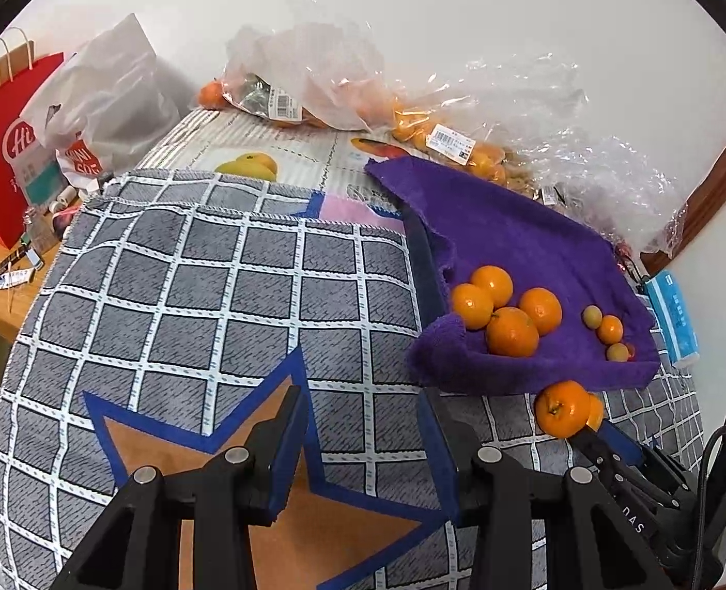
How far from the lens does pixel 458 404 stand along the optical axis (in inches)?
7.25

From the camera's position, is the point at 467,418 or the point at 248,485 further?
the point at 467,418

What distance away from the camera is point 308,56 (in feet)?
0.68

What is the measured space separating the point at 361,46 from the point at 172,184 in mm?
194

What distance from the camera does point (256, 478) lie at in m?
0.07

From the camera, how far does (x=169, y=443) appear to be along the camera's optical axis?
0.399ft

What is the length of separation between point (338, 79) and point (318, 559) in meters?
0.34

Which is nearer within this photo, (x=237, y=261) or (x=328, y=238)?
(x=237, y=261)

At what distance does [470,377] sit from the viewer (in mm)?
174

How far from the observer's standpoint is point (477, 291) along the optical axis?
0.20 metres

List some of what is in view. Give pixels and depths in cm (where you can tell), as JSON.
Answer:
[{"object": "red paper bag", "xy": [1, 136]}, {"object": "towel", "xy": [513, 245], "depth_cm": 30.8}, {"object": "white bag", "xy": [105, 105]}]

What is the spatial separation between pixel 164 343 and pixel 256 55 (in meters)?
0.23

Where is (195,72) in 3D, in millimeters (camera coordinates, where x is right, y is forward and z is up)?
(-256, 350, 348)

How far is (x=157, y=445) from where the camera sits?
4.66 inches

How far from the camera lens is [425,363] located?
173 millimetres

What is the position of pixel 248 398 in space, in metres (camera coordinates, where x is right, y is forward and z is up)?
(-0.059, 0.150, -0.052)

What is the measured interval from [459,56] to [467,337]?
364mm

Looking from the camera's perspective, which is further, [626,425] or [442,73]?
[442,73]
